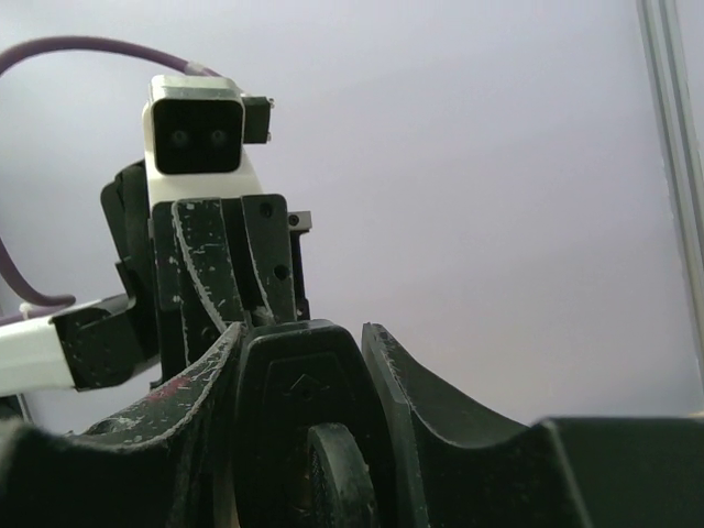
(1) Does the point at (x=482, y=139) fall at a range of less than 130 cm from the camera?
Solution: Yes.
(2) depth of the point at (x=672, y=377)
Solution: The point at (x=672, y=377) sits about 75.8 cm away.
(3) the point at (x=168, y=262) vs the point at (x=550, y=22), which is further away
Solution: The more distant is the point at (x=550, y=22).
